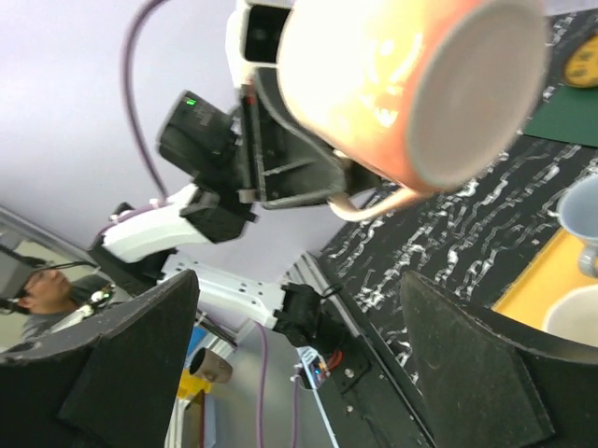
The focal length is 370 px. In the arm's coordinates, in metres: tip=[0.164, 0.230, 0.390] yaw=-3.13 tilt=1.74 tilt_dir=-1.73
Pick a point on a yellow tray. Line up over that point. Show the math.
Yellow tray: pixel (553, 274)
Going straight down, the gripper lands: below the picture
Error right in the picture ≈ 0.073 m
Error up in the picture ≈ 0.218 m
Picture right, in the arm's axes = (cos(yaw), sin(yaw)) = (cos(-3.13), sin(-3.13)) = (-1.000, -0.012)
Picture up, in the arm's axes = (-sin(yaw), cos(yaw)) = (0.012, -1.000)
Move = error right * picture right + error up * picture up = 0.073 * (-1.000, -0.012) + 0.218 * (0.012, -1.000) = (-0.070, -0.219) m
Goal = tip + move = (0.164, 0.230) + (-0.070, -0.219) = (0.094, 0.011) m
Distance to move = sqrt((-0.070)^2 + (-0.219)^2) = 0.230 m
Lined up already (within 0.02 m)? 0.230 >= 0.02, so no
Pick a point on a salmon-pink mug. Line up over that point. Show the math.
Salmon-pink mug: pixel (420, 89)
Going straight down, the gripper lands: below the picture
Error right in the picture ≈ 0.078 m
Error up in the picture ≈ 0.017 m
Picture right, in the arm's axes = (cos(yaw), sin(yaw)) = (cos(-3.13), sin(-3.13)) = (-1.000, -0.012)
Picture up, in the arm's axes = (-sin(yaw), cos(yaw)) = (0.012, -1.000)
Move = error right * picture right + error up * picture up = 0.078 * (-1.000, -0.012) + 0.017 * (0.012, -1.000) = (-0.078, -0.018) m
Goal = tip + move = (0.164, 0.230) + (-0.078, -0.018) = (0.086, 0.212) m
Distance to move = sqrt((-0.078)^2 + (-0.018)^2) = 0.080 m
Lined up already (within 0.02 m)? 0.080 >= 0.02, so no
